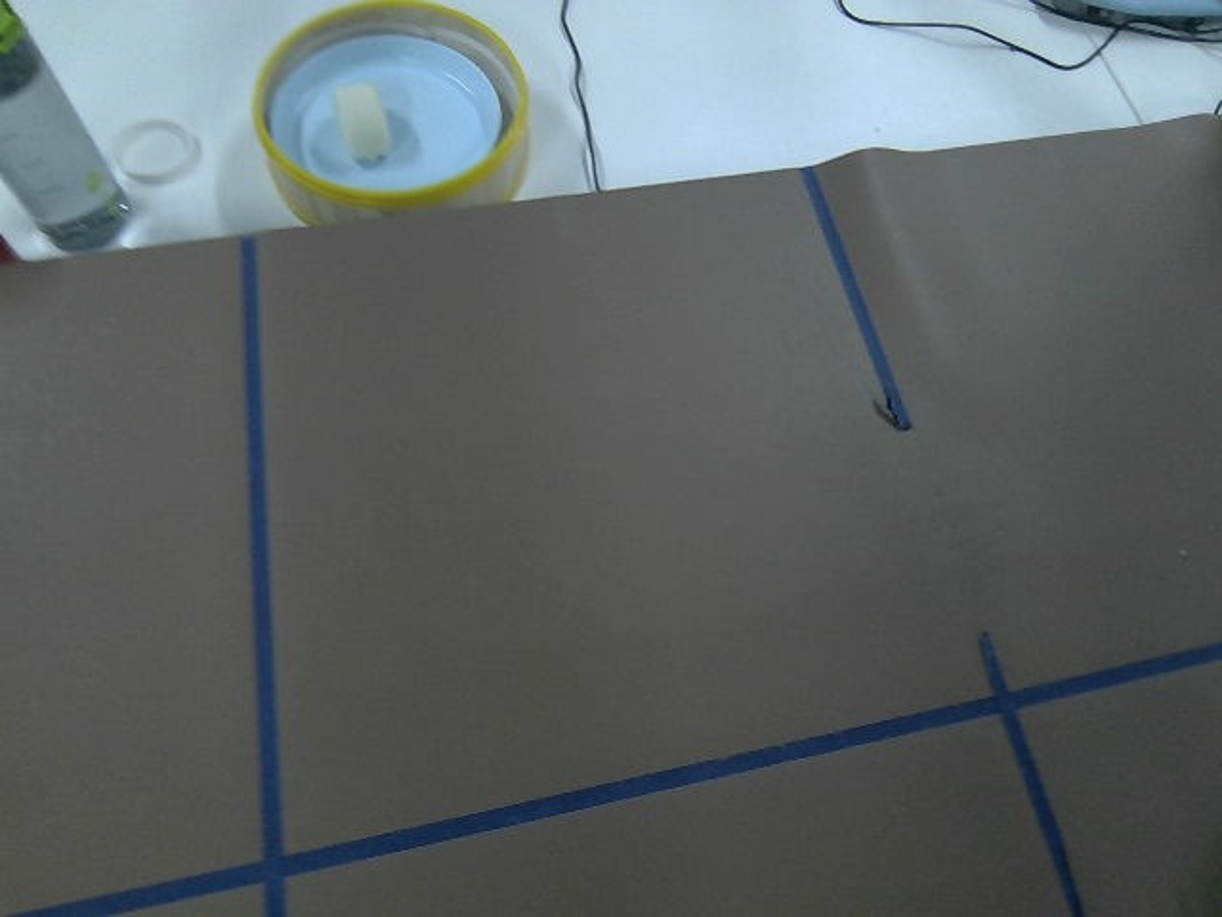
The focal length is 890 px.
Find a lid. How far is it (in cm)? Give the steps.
Location: (379, 113)
Opposite edges: (268, 112), (501, 112)
Apparent size = 501 - 268 = 233 px
Physical size ~ 17.8 cm
Depth = focal length * physical size / apparent size = 890 * 17.8 / 233 = 68.0 cm
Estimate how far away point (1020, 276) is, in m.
0.62
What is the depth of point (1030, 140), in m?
0.67
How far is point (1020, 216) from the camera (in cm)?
64.1
